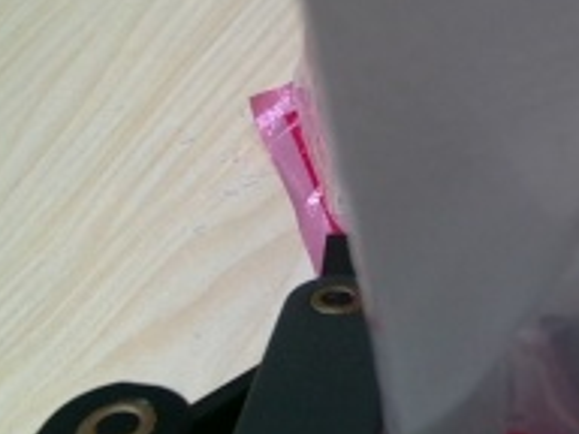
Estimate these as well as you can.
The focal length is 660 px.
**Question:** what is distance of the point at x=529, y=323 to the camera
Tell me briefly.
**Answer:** Approximately 6.4 centimeters.

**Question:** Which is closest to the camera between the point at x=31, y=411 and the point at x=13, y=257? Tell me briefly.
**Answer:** The point at x=31, y=411, it seems.

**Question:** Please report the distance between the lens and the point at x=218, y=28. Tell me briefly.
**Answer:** 22.6 centimeters or so.

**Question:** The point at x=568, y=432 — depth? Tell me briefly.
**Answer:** Somewhere near 6.3 centimeters.

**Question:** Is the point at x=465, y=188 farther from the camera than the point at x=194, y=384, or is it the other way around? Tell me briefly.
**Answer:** I think the point at x=194, y=384.

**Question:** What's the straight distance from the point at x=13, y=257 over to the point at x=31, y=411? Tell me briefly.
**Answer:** Close to 5.4 centimeters.

